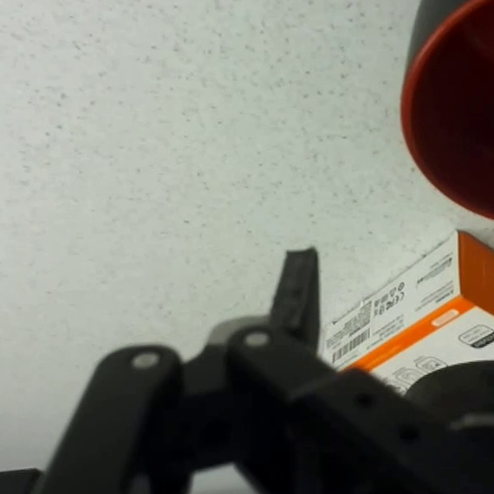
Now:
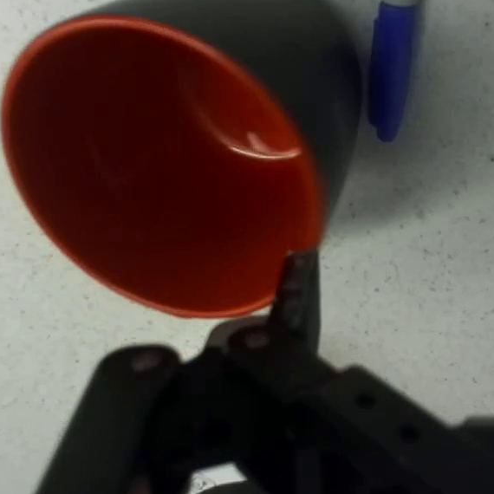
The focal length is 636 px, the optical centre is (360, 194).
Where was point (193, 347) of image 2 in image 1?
[409, 248]
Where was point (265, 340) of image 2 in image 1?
on the gripper
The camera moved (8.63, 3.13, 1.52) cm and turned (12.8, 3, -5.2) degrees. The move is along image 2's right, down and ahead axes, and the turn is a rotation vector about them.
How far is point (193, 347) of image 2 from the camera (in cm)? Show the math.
Match in image 1: (409, 248)
Lens distortion: small
Without the rotation = (409, 248) rotated by (-12.8, -3, 5.2) degrees = (365, 399)
Disparity in x = 365 - 193 = 172 px
Pixels from centre = 365 - 360 = 5 px
Depth = (focal length × move right - pixels from centre × move ahead) / disparity = (636 × 8.63 - 5 × 1.52) / 172 = (5488.68 - 7.6) / 172 = 5481.08 / 172 = 31.9 cm
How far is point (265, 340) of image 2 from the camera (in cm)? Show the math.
Match in image 1: it moves with the camera, so can't triangulate
Estimated depth ≈ 11.6 cm
